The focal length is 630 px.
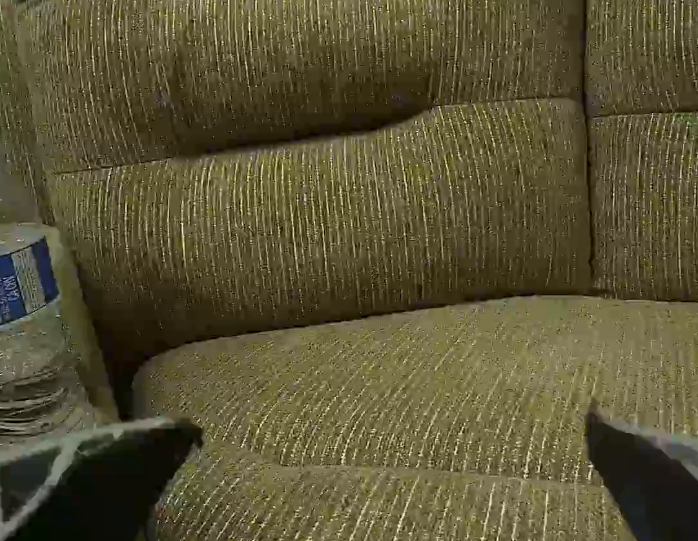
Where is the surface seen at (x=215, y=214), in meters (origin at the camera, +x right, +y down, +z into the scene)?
(-0.146, -0.061, 0.682)

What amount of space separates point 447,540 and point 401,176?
16.61 inches

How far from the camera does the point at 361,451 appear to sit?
0.414m

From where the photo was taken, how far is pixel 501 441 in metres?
0.397

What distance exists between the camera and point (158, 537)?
370 mm

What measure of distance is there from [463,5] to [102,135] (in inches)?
16.35

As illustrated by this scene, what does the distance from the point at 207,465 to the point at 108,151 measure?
0.408m

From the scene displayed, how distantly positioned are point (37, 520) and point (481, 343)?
0.498m

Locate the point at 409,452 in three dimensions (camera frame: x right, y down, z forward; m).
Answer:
(0.038, 0.118, 0.403)

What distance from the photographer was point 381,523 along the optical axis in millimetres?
344

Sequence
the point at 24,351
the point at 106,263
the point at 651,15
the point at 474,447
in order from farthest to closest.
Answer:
the point at 106,263, the point at 651,15, the point at 474,447, the point at 24,351

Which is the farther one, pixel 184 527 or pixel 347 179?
pixel 347 179

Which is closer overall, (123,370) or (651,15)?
(651,15)

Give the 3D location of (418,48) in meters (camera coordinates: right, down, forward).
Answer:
(0.073, -0.238, 0.658)

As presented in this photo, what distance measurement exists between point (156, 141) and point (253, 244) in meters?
0.161

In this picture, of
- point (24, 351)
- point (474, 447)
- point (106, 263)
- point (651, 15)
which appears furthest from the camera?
point (106, 263)

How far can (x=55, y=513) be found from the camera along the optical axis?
0.075 m

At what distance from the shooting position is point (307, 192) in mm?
676

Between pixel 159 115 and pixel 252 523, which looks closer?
pixel 252 523

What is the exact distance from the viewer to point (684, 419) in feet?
1.261

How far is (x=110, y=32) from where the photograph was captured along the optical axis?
2.192ft

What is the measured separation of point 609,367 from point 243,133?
460 mm

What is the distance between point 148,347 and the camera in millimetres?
715
